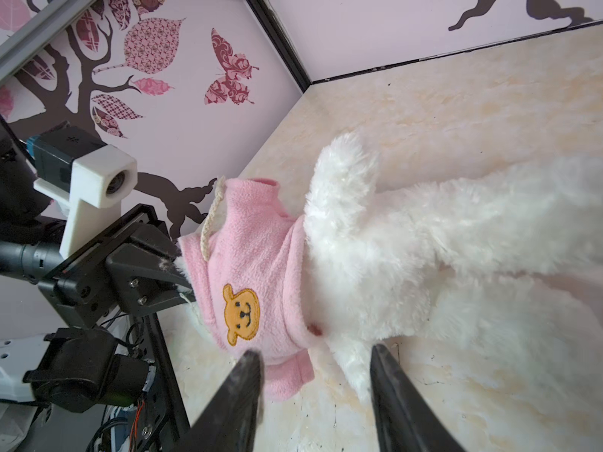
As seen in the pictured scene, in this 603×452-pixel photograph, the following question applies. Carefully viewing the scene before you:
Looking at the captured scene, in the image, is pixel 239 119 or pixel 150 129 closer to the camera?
pixel 150 129

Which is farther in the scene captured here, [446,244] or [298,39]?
[298,39]

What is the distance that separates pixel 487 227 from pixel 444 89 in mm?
392

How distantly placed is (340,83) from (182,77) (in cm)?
40.4

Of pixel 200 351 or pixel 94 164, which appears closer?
pixel 94 164

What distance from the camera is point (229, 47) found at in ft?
2.24

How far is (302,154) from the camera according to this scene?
0.57 metres

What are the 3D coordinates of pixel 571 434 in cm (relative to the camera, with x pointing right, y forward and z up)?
(18.0, 16.5, -12.9)

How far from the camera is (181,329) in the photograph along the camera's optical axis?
1.602 ft

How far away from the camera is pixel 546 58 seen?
32.1 centimetres

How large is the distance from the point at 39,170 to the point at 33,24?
522 mm

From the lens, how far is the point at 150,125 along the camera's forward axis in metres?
0.63

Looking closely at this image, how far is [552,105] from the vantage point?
28.4 centimetres

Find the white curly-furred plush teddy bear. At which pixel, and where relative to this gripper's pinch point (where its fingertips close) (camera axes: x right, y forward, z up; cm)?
[451, 254], offset (7.6, 3.5, 3.2)

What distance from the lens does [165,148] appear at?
662 mm

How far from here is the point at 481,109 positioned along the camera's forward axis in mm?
342

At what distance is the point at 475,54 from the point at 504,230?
17.83 inches

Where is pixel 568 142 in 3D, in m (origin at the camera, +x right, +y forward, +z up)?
(0.286, 0.253, 0.083)
